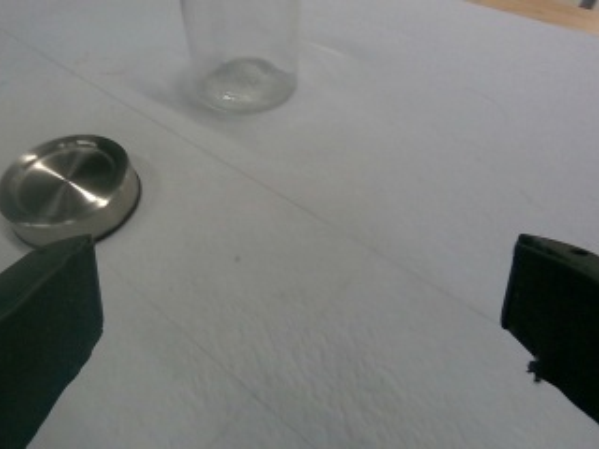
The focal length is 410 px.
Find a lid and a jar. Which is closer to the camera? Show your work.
Lid: pixel (68, 188), depth ≈ 21.7 cm
Jar: pixel (242, 57), depth ≈ 26.6 cm
Comparison: 21.7 < 26.6
Closer: lid
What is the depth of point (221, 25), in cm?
25.1
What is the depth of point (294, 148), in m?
0.258
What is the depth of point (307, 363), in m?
0.173
